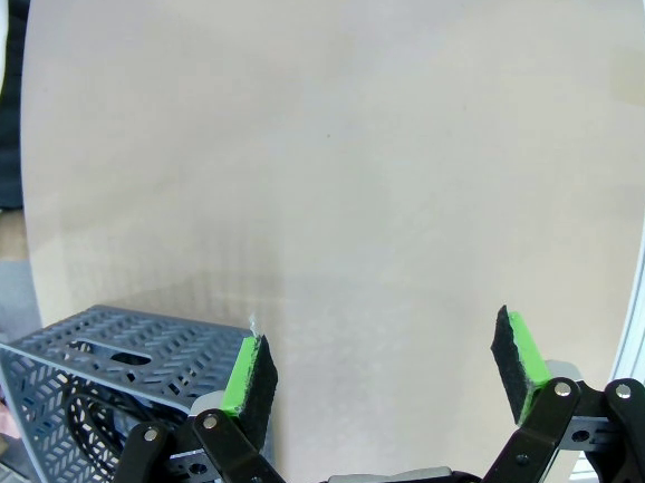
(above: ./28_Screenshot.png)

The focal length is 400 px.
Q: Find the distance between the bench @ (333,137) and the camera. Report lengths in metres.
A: around 0.285 meters
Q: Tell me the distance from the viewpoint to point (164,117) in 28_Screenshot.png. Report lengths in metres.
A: around 0.308 meters
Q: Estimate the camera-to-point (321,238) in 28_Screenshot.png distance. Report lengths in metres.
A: around 0.303 meters
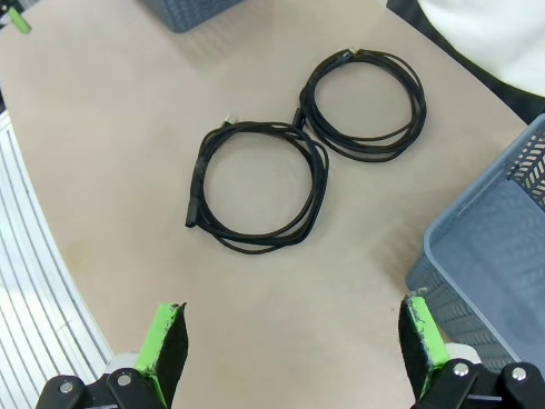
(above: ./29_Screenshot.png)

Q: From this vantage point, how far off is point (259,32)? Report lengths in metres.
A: around 0.574 meters
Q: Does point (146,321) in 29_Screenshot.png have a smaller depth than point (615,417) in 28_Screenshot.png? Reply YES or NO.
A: NO
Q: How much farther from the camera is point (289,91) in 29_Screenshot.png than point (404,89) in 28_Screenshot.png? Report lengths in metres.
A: 0.257 meters
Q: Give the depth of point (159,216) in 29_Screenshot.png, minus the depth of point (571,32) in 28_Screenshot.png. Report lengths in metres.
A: 0.243 meters
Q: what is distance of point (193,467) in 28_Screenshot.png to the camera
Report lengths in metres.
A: around 0.090 meters
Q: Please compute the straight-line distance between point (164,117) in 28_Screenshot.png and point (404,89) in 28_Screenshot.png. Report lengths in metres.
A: around 0.193 meters
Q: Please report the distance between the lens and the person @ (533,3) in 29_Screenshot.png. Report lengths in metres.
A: around 0.381 meters
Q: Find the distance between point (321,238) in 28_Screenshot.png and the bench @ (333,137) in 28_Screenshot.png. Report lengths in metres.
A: around 0.075 meters
